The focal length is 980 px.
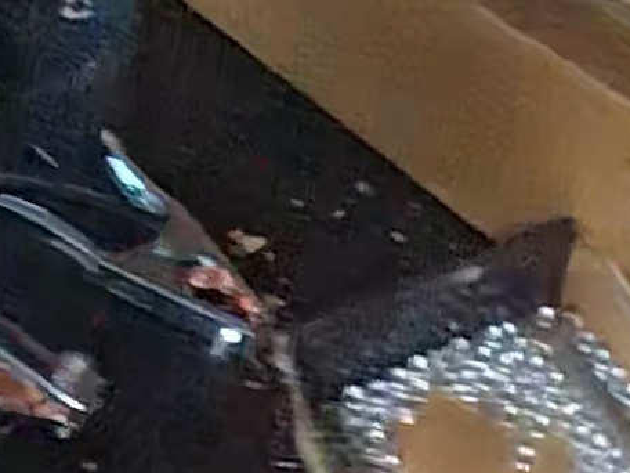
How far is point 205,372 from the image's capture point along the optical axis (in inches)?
20.00

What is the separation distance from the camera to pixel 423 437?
1.591 ft

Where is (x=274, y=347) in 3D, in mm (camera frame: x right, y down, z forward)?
(-18, 49, 448)

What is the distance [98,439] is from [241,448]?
0.228 ft

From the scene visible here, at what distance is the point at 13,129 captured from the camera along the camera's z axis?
2.093 feet

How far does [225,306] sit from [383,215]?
4.95 inches

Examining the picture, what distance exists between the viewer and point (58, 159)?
0.617 meters

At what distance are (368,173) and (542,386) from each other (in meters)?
0.183

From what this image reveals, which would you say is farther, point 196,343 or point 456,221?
point 456,221

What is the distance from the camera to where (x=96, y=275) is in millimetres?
535

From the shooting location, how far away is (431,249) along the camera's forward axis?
571 mm

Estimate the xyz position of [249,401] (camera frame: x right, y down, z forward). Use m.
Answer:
(-0.032, 0.081, 0.497)

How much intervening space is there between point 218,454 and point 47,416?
8.2 cm

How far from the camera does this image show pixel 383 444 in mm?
481

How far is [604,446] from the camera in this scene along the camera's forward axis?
18.65 inches

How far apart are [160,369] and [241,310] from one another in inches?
1.95

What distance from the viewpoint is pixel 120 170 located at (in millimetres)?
597

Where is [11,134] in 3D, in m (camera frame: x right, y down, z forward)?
(-0.191, -0.065, 0.633)

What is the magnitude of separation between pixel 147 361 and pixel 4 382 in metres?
0.068
